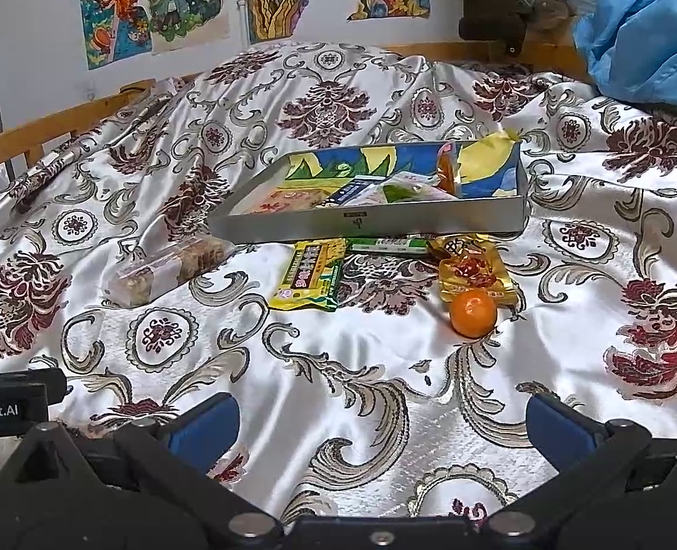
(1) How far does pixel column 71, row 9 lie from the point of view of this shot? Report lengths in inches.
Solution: Around 42.9 in.
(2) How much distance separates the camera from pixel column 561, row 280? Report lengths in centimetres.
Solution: Looks like 32.9 cm.
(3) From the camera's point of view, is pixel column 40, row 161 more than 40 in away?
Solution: no
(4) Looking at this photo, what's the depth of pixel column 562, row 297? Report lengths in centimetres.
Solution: Its depth is about 31.3 cm.
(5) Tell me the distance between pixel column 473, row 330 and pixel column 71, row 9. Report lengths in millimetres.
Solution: 1588 mm
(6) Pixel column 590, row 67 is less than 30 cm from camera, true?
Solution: no
